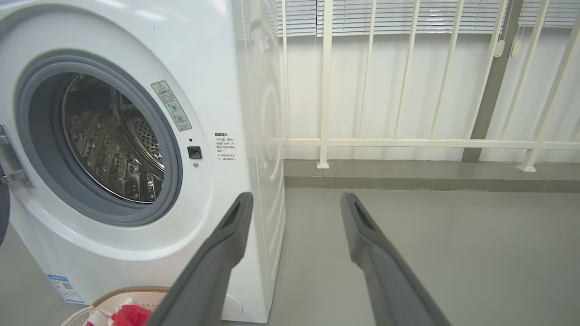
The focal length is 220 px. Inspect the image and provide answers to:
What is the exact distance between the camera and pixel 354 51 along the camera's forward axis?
1221 mm

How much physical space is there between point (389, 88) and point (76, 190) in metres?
1.39

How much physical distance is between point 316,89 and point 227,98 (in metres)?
1.09

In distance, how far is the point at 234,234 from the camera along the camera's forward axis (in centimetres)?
8.1

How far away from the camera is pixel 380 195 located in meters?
1.17

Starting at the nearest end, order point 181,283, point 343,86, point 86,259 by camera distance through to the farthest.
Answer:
point 181,283
point 86,259
point 343,86

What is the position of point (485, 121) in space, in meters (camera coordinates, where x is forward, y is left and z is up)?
(1.206, -1.104, 0.328)

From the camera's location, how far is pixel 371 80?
1.23 meters

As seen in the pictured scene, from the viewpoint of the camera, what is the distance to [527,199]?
1064mm

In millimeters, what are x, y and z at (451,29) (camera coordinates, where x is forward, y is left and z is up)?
(1059, -805, 744)

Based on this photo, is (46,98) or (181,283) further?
(46,98)

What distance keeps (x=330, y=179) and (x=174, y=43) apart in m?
1.04

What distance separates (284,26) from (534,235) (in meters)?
1.37

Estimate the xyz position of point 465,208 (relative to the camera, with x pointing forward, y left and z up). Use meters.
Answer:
(1.028, -0.838, -0.139)

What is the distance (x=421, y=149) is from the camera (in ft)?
4.50

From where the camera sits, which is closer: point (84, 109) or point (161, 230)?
point (161, 230)

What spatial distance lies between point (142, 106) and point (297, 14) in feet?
3.69

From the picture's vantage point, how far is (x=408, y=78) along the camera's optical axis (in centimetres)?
111.9

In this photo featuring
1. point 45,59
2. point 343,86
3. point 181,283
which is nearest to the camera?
point 181,283

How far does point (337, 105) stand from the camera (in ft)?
4.40

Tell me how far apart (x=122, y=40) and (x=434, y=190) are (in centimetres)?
139.0

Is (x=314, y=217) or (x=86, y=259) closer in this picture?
(x=86, y=259)

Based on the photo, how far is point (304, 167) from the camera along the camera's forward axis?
4.525ft
